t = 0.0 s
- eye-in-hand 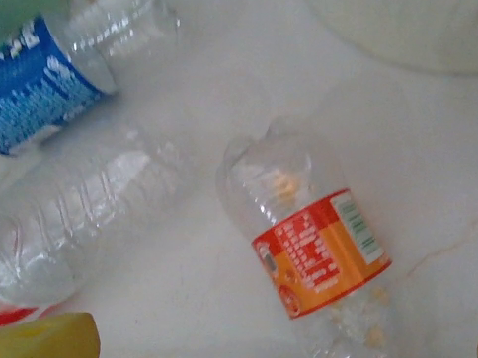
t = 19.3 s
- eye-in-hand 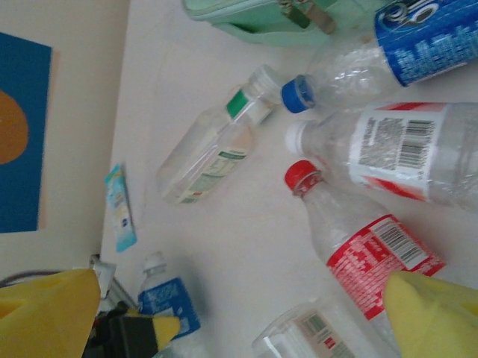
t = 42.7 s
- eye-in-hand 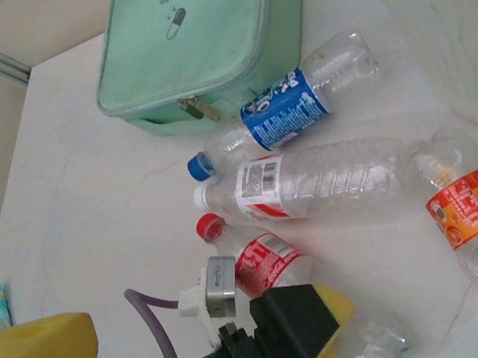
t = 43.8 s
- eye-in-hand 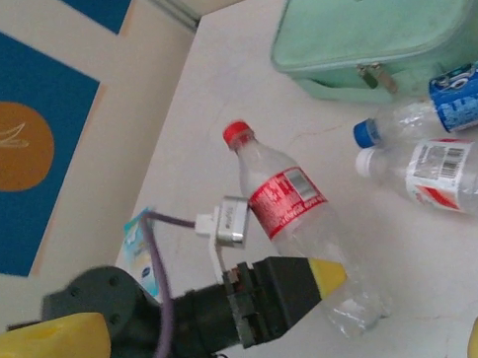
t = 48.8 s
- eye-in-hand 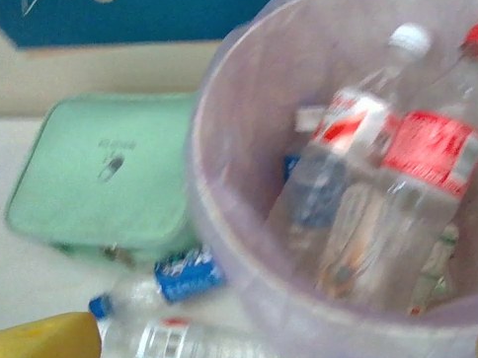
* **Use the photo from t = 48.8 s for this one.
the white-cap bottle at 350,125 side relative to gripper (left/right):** Right.
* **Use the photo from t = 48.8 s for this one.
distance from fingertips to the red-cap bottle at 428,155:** 21 cm.
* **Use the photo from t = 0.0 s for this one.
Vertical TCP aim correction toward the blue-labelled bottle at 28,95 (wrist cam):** Up.
